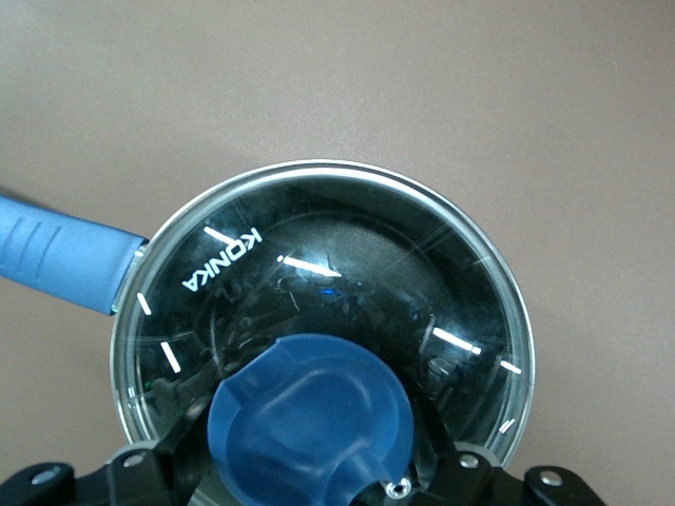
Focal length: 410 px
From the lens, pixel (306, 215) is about 0.17 m away.
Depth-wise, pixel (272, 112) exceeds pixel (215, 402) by 0.13 m.
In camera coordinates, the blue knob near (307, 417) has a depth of 0.12 m.
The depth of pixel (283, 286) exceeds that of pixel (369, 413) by 0.04 m.
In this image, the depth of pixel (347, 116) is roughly 0.25 m.
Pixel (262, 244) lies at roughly 0.17 m from the camera.
